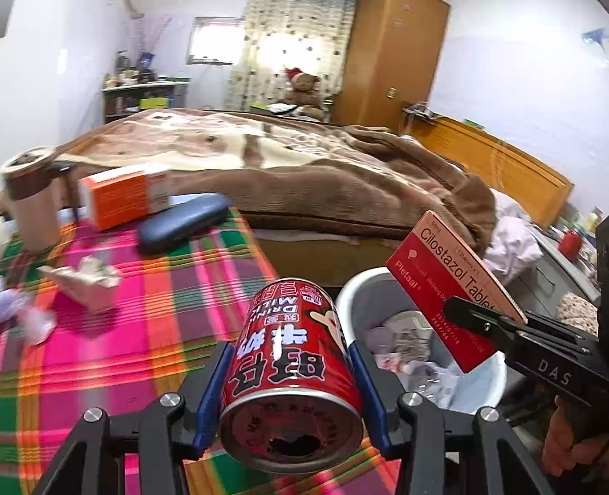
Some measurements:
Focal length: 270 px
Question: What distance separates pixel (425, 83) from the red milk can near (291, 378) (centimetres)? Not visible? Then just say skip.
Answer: 237.7

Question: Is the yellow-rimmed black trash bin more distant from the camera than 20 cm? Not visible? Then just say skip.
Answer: skip

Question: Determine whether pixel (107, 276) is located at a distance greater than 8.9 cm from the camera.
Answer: yes

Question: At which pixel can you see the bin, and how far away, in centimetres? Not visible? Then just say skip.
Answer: (481, 389), 25.5 cm

